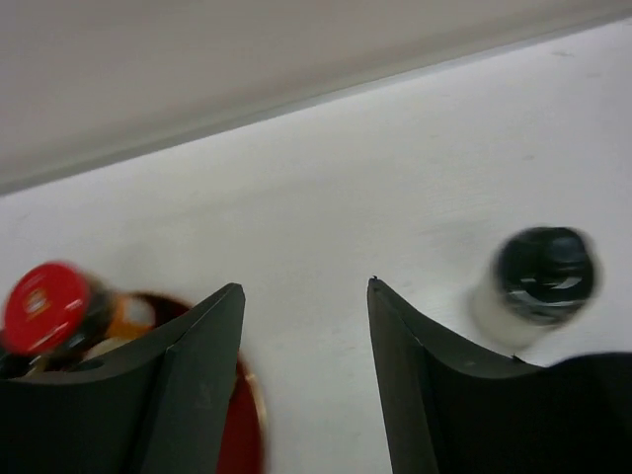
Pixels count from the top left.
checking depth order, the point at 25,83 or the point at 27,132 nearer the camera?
The point at 25,83
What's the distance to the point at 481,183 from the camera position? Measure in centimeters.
38.2 cm
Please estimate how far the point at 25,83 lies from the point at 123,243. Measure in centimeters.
19.5 cm
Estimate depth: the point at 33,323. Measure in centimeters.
26.2 cm
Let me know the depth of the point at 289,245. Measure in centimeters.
40.0 cm
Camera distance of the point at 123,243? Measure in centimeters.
44.9 cm
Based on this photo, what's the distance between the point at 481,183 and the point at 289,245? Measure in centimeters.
20.1 cm
